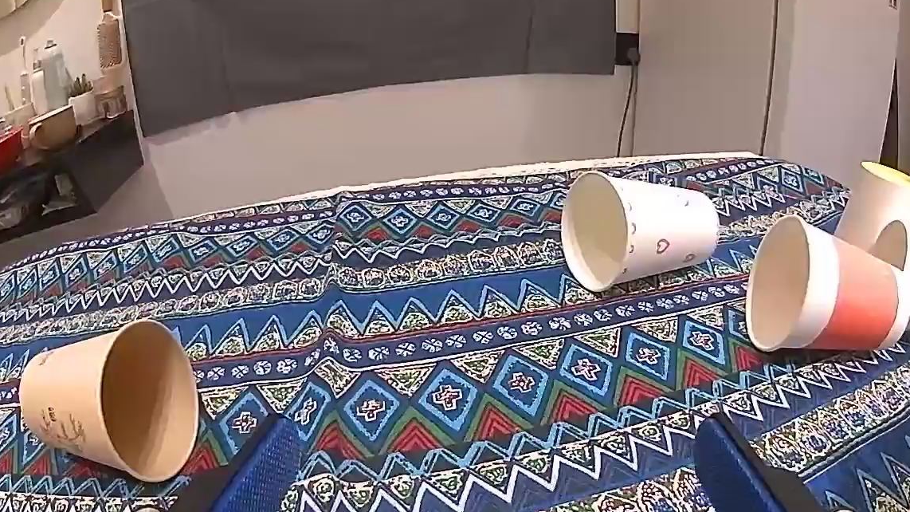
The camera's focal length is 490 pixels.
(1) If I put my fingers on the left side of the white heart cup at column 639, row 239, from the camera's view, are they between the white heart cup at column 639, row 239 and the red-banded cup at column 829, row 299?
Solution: No.
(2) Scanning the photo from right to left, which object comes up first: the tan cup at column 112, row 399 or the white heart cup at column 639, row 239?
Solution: The white heart cup.
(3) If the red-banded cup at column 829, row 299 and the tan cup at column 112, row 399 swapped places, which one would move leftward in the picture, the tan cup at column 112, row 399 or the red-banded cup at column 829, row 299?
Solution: The red-banded cup.
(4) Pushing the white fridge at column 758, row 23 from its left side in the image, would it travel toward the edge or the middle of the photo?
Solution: The edge.
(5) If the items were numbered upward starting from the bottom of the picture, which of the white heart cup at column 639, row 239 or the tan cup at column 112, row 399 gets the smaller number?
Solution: The tan cup.
